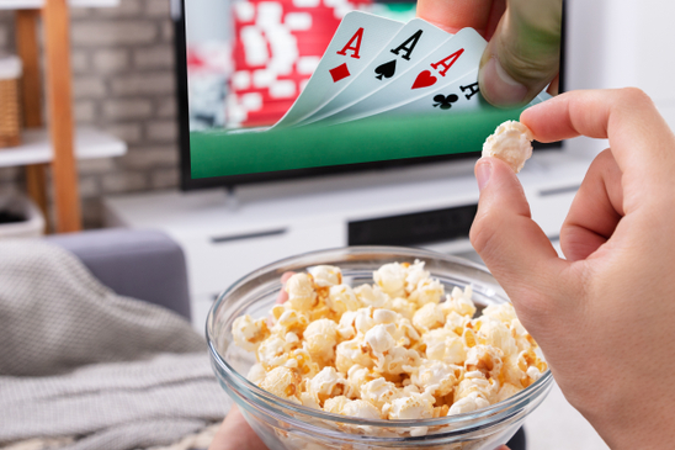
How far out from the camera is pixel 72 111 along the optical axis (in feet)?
7.51

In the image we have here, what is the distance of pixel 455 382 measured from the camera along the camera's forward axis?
1.98ft

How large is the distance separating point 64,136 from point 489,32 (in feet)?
6.60

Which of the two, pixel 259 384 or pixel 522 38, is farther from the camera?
pixel 259 384

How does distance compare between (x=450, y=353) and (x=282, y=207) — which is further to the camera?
(x=282, y=207)

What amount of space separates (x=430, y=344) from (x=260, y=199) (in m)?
2.11

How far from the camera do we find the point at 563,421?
7.57 feet

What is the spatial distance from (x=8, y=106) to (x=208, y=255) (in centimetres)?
69

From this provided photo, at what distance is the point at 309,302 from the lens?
693 millimetres

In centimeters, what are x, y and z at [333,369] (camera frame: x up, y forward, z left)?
(-10, 61, 0)

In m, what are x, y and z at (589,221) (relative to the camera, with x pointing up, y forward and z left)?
(0.00, 0.56, -0.17)

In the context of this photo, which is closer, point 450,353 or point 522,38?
point 522,38

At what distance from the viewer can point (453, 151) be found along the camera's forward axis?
0.50m

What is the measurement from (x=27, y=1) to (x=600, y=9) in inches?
85.4

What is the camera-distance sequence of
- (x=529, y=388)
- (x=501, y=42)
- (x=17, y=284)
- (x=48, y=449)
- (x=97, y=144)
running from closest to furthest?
(x=501, y=42)
(x=529, y=388)
(x=48, y=449)
(x=17, y=284)
(x=97, y=144)

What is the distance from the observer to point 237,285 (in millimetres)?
747

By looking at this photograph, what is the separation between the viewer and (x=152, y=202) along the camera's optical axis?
274cm

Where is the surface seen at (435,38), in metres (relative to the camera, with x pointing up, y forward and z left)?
(0.10, 0.45, -0.05)

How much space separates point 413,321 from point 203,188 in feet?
6.80

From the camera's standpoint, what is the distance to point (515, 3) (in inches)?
17.5

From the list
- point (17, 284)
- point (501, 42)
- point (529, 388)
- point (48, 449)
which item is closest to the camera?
point (501, 42)

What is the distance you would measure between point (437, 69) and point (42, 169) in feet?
7.73

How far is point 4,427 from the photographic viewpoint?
1426 millimetres
